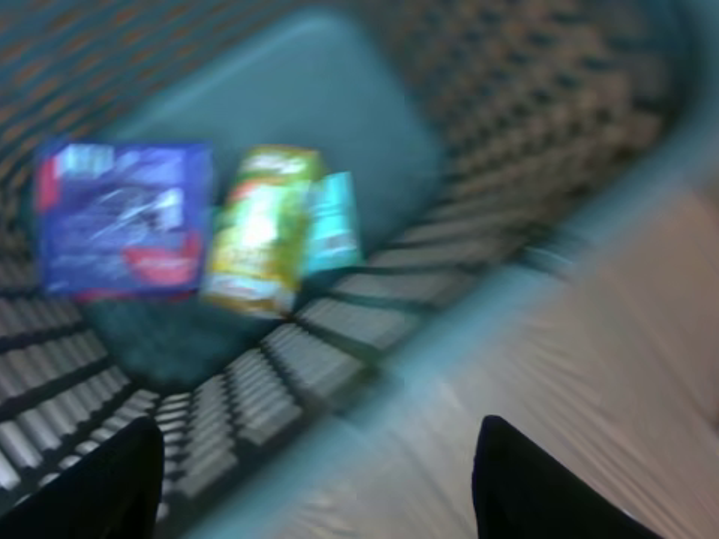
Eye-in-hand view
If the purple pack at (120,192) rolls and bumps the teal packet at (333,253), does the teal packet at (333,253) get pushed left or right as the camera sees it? Right.
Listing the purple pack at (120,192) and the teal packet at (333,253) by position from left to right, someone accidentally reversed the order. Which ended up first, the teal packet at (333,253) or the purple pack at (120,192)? The teal packet.
